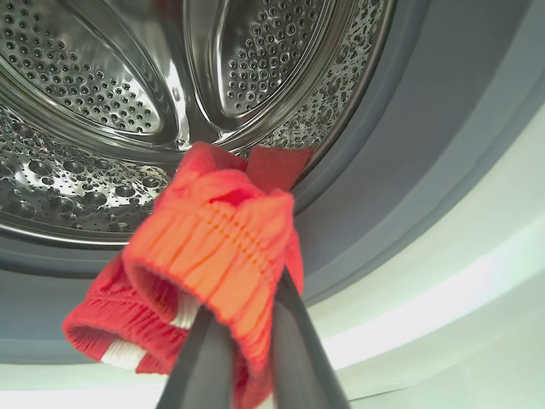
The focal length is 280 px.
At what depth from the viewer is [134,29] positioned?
33.2 cm

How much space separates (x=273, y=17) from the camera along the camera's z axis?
1.179 feet

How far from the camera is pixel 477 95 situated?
2.88 inches

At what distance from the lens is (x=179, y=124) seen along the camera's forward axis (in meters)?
0.42

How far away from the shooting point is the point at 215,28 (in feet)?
1.15

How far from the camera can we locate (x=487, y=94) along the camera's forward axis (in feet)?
0.23

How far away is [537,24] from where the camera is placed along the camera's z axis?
6.1cm

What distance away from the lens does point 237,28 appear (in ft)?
1.18

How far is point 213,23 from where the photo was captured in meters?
0.34
